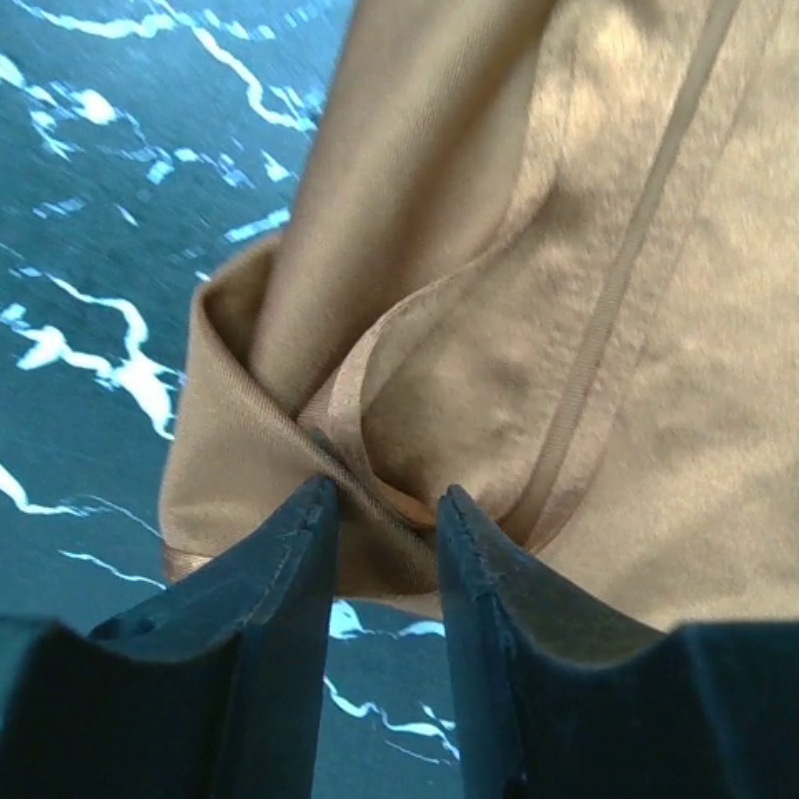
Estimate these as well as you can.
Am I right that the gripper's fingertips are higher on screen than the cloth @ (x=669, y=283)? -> no
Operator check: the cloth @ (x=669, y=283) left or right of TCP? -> right
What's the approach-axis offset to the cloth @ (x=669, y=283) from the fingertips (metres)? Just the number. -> 0.032
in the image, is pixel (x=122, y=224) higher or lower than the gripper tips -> higher
